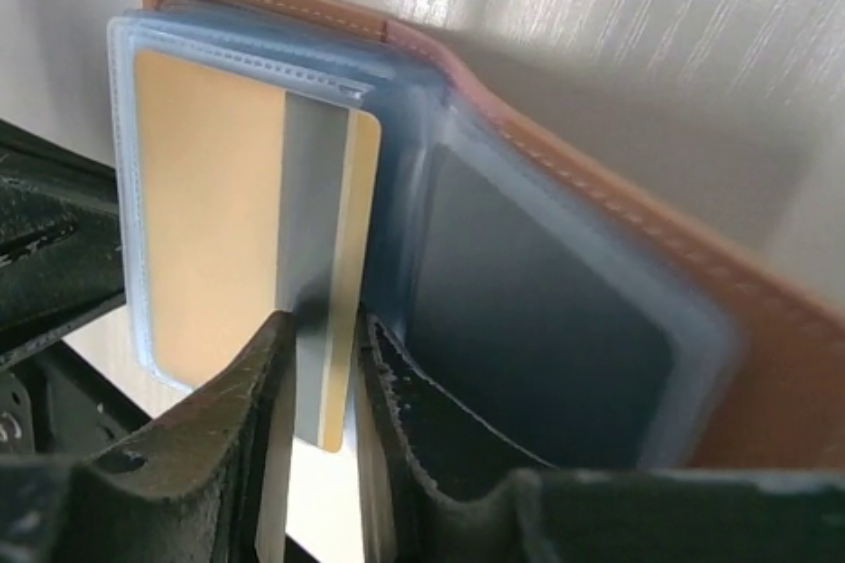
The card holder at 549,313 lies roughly 0.048 m from the fingertips.
